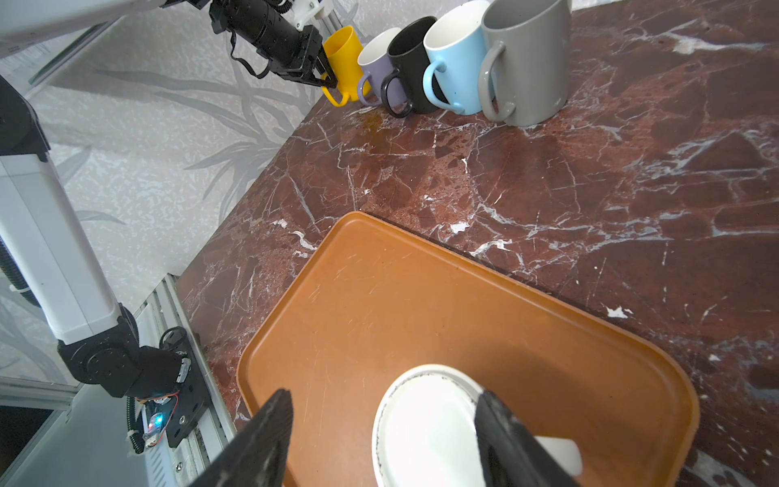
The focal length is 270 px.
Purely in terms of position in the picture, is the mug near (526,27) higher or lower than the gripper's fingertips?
higher

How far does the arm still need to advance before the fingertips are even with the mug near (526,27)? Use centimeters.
25.1 cm

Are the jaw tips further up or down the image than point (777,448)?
up

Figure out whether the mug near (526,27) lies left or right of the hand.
right

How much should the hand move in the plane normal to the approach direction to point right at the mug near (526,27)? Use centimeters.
14.1 cm right, 14.3 cm up

